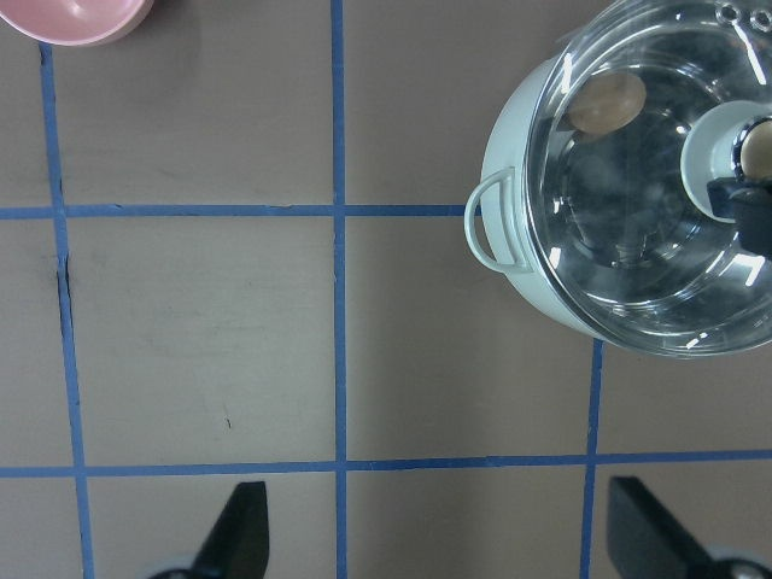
Q1. how about the pot seen at [623, 196], up or down from the gripper axis in the gripper cam?
A1. Up

Q2. Which way is the pot seen at [623, 196] from the fingertips, left or right, and how far (inches)?
A2. Right by 7.0 in

Q3. Measured only along the gripper's pointing direction, how far away from the fingertips is the pot seen at [623, 196] (inches)?
A3. 12.4 in

